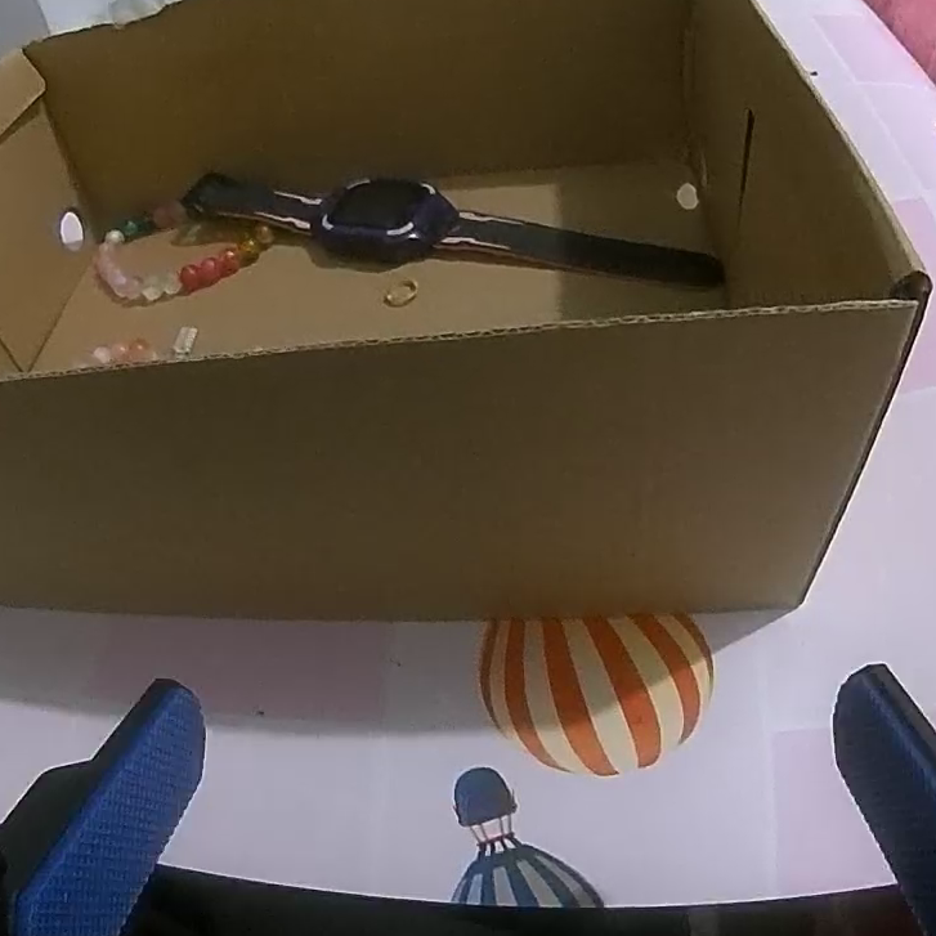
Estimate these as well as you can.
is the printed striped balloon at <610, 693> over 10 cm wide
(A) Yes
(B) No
B
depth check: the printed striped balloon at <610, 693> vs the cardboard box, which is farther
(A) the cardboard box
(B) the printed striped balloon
B
